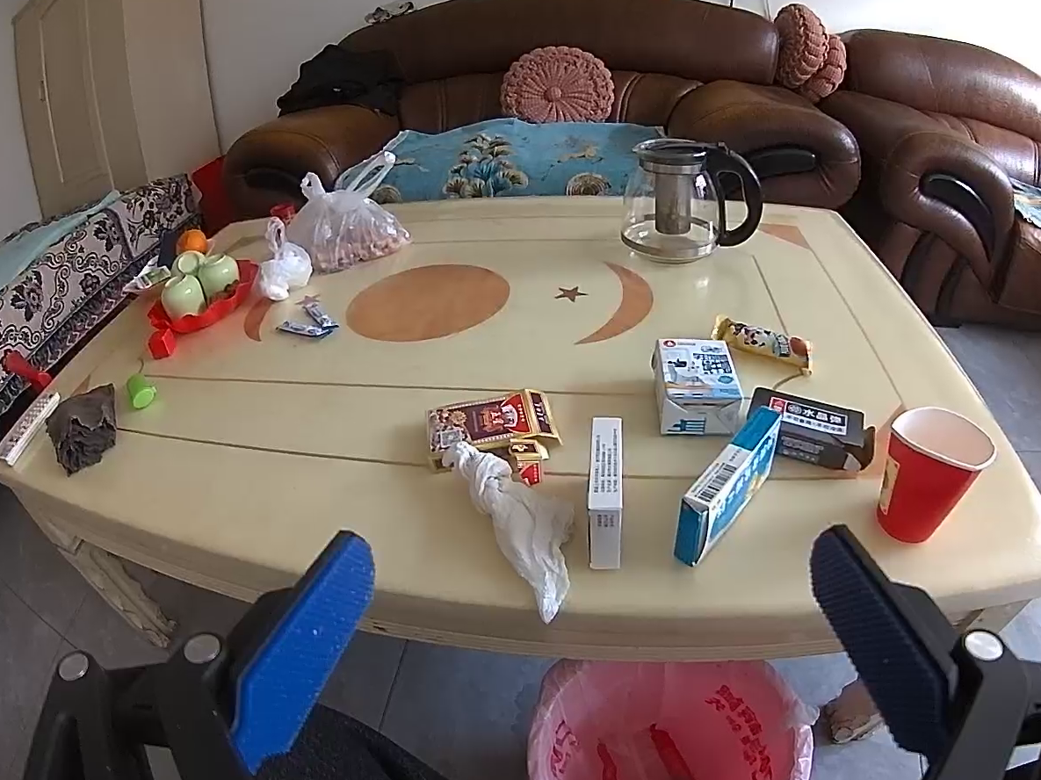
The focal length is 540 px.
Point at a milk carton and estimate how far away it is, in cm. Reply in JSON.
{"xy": [697, 383], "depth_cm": 43.2}
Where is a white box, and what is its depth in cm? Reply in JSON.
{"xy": [606, 493], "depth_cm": 31.6}
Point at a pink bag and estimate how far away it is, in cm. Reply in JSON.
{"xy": [670, 769], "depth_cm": 58.1}
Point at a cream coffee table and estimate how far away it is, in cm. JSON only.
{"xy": [262, 453], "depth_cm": 42.8}
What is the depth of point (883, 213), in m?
1.306
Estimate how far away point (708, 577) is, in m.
0.338
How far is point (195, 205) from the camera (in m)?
1.601
